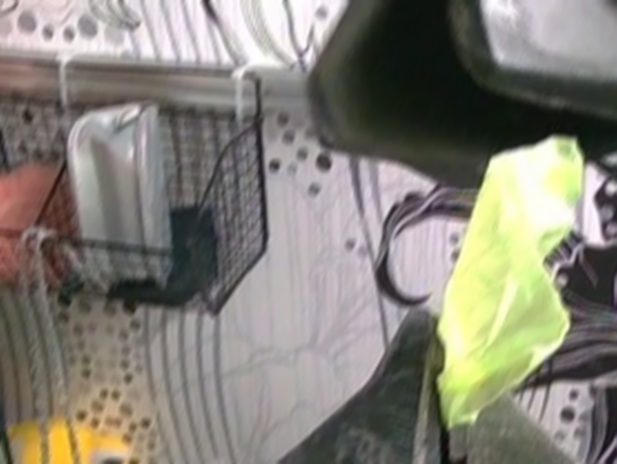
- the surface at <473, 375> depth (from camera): 0.106 metres.
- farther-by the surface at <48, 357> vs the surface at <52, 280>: 0.245 metres.
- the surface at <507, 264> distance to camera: 0.107 metres.
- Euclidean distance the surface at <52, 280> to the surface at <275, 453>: 0.337 metres.
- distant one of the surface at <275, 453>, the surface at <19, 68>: The surface at <275, 453>.
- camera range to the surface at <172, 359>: 0.915 metres.
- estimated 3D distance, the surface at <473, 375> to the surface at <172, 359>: 0.832 metres.
